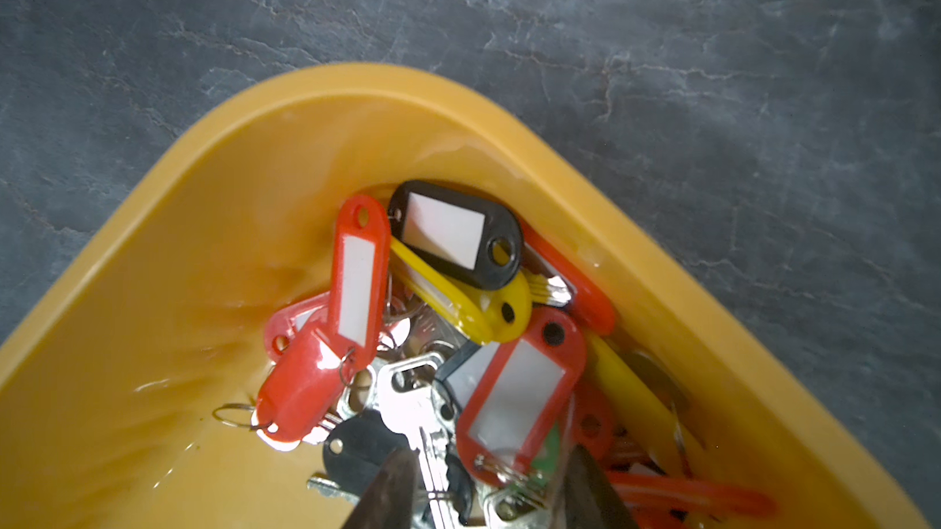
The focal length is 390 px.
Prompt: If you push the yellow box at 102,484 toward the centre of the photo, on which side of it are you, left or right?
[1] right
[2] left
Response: [2] left

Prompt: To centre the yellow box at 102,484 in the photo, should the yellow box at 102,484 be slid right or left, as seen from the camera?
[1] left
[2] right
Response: [2] right

